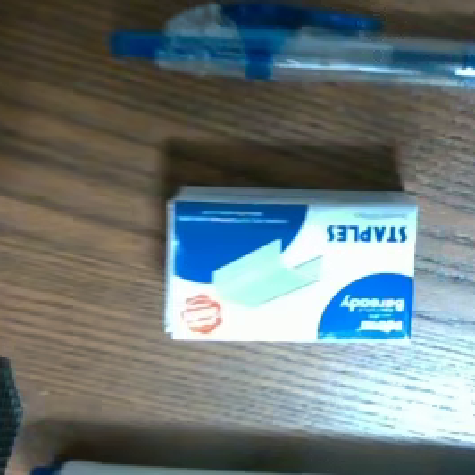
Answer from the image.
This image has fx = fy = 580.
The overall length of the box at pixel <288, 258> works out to 5.2 centimetres.
